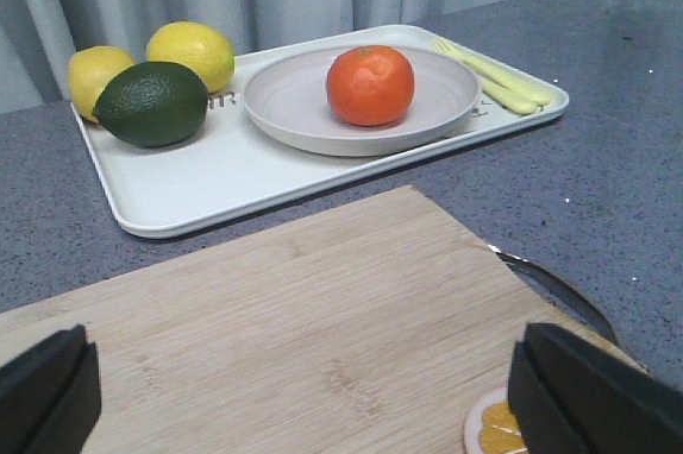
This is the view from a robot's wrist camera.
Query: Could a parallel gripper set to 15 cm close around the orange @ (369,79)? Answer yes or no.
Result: yes
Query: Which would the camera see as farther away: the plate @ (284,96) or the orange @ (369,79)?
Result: the plate
